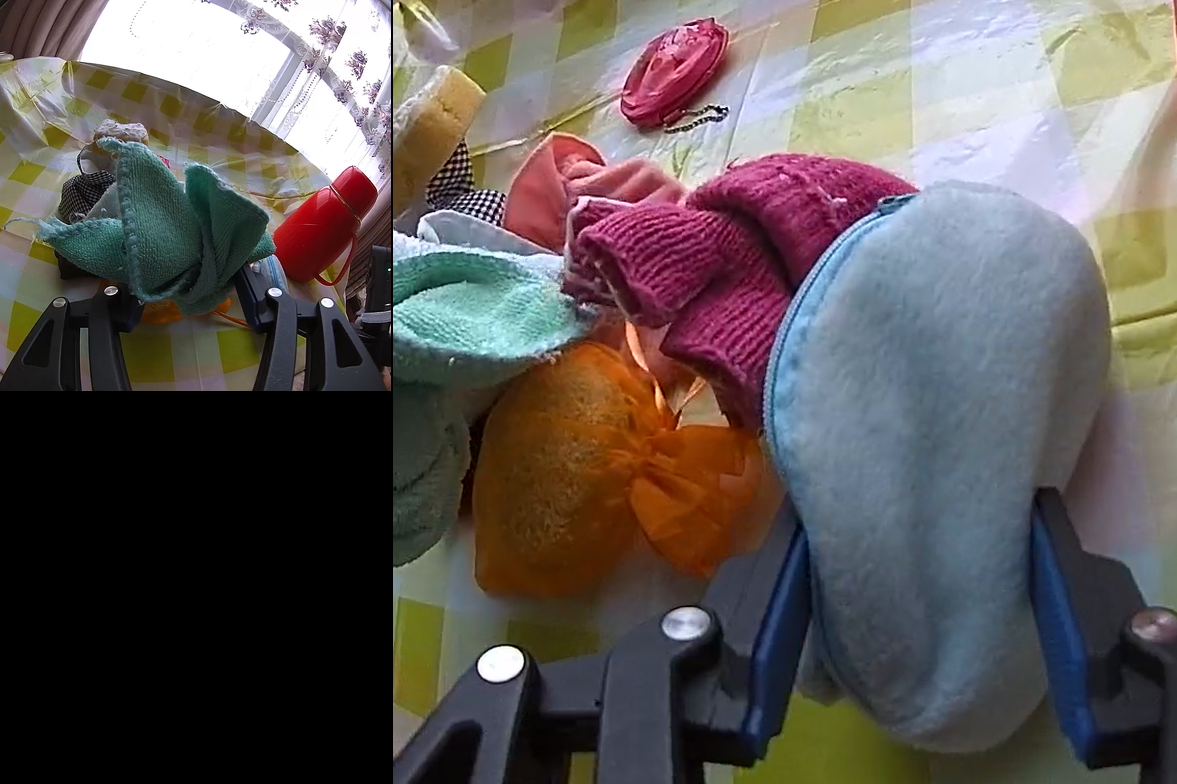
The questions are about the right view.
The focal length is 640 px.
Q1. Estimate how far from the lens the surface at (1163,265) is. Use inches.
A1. 5.7 inches

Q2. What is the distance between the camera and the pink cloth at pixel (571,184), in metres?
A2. 0.240 metres

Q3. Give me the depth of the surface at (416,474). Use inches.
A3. 5.2 inches

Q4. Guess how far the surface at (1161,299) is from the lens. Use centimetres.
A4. 14.2 centimetres

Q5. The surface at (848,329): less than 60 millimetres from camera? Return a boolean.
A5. false

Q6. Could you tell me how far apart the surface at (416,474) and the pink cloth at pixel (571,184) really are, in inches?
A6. 5.8 inches

